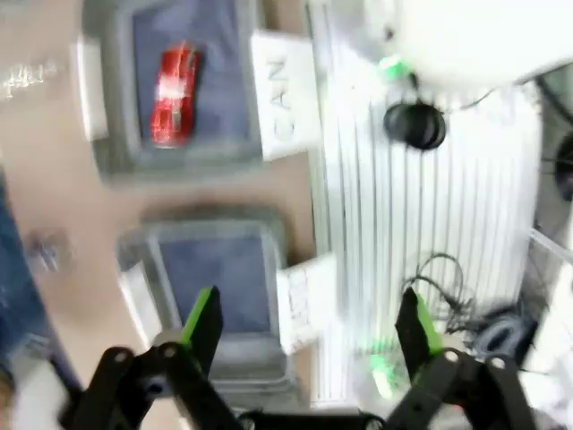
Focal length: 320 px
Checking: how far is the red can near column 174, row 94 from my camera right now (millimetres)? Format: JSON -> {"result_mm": 366}
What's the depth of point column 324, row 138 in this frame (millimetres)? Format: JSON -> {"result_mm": 425}
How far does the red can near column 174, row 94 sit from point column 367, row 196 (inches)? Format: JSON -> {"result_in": 11.7}
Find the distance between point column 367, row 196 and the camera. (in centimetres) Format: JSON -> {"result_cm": 45.3}
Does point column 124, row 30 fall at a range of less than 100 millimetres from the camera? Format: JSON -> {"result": false}
